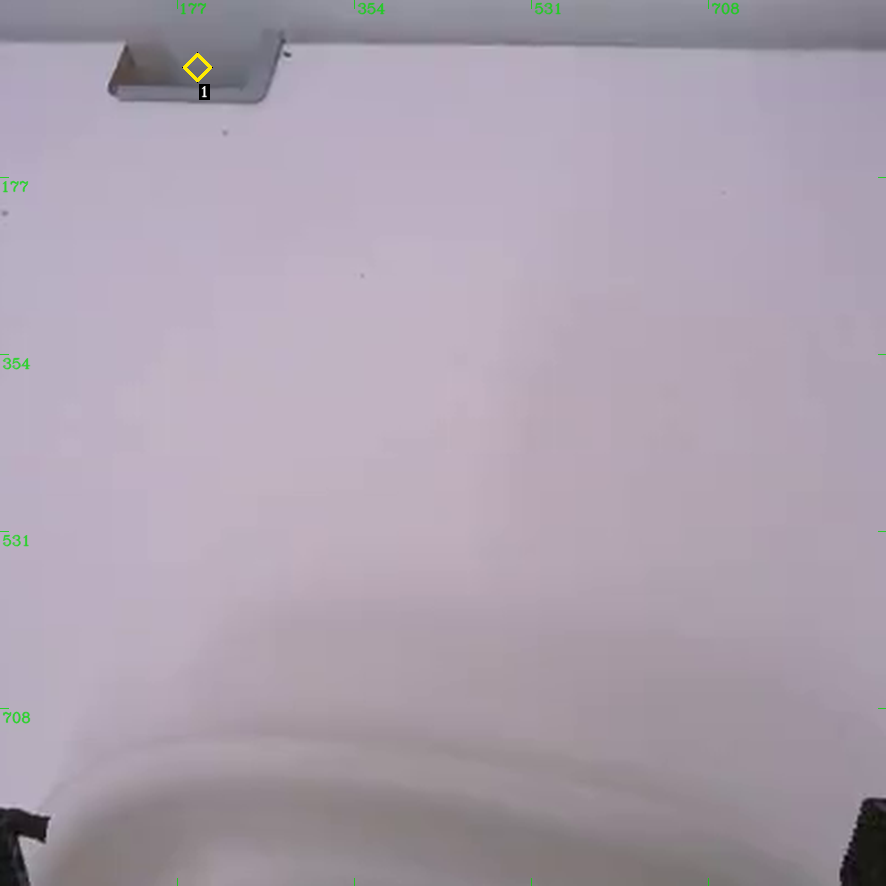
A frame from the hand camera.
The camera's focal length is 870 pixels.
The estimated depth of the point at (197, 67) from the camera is 34.2 centimeters.
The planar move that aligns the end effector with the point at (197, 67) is 9.8 centimeters left and 9.3 centimeters up.
